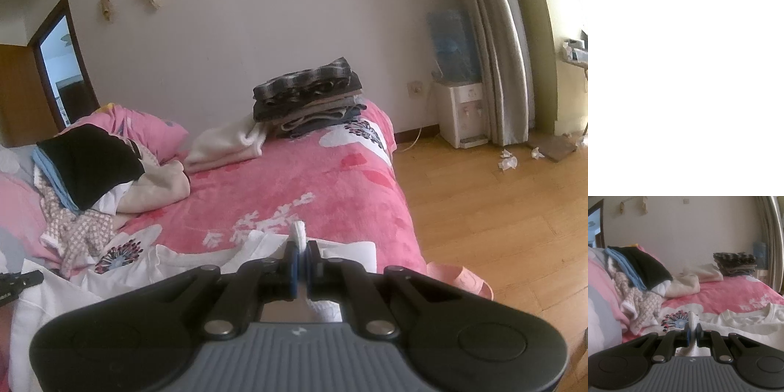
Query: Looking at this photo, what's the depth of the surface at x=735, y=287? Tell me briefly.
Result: It's about 20.5 inches away.
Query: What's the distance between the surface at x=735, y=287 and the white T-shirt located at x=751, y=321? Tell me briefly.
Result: 10.6 inches or so.
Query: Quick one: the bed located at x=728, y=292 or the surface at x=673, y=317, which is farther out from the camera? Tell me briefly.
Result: The bed located at x=728, y=292 is the more distant one.
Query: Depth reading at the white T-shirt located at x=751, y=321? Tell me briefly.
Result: About 11.1 inches.
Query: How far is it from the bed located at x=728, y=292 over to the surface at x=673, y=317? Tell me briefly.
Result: Straight line: 10.9 inches.
